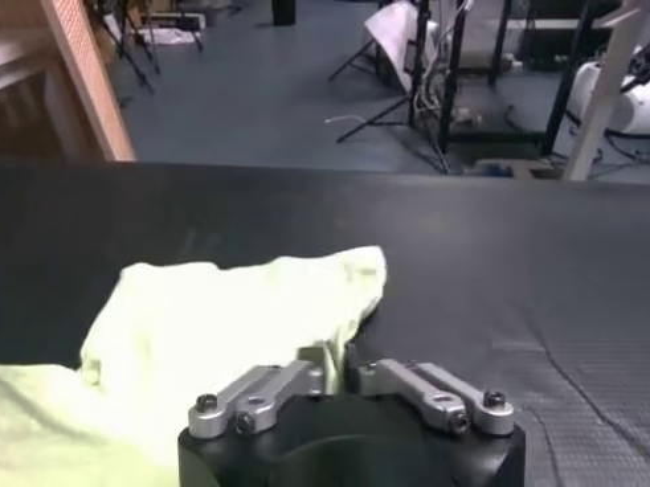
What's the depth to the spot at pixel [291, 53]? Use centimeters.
It's roughly 366.1 cm from the lens.
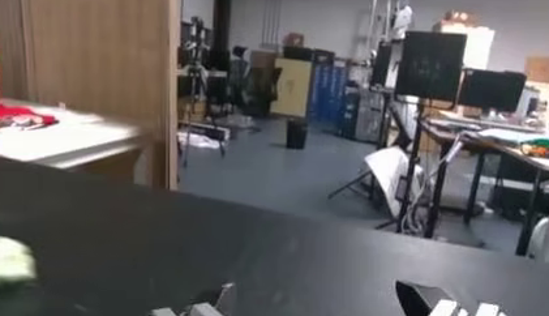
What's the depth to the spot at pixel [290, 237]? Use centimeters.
It's roughly 55.1 cm from the lens.
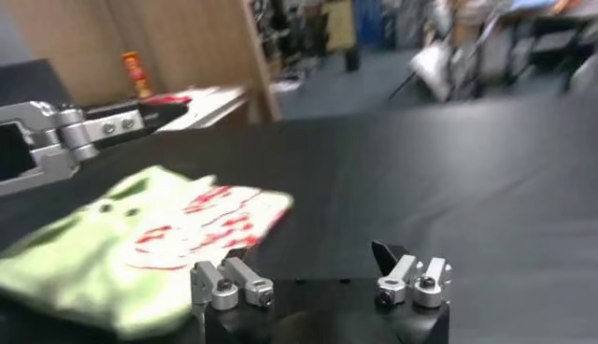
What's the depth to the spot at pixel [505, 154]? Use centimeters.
It's roughly 48.8 cm from the lens.
